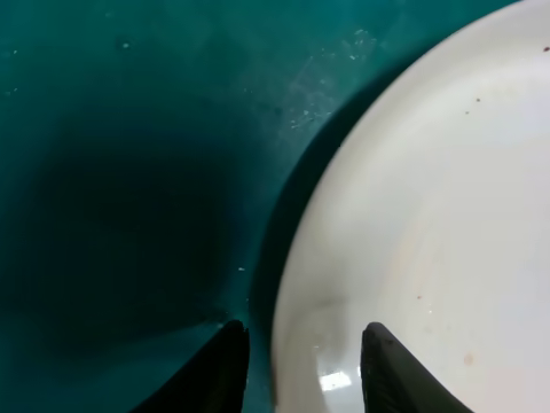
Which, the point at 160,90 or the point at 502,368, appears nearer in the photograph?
the point at 160,90

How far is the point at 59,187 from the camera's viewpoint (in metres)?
0.100

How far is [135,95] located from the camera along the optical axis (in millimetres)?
99

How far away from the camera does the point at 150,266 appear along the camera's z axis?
0.106 meters

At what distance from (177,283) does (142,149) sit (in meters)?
0.038

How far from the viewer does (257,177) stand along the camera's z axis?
0.346 ft

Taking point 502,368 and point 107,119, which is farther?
point 502,368

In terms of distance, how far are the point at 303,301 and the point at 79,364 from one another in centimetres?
6.5

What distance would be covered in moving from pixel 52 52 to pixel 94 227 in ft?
0.146

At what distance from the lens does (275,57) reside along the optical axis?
10.1 centimetres

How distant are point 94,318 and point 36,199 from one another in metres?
0.035

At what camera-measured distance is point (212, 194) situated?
0.105 metres

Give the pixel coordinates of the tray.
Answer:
(464,218)

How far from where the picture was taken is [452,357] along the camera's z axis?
4.53 inches

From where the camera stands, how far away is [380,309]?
0.109m

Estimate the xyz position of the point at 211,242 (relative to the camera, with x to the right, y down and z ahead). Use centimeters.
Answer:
(-1.8, 1.0, 10.7)

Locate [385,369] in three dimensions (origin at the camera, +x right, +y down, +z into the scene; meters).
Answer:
(0.021, 0.032, 0.070)
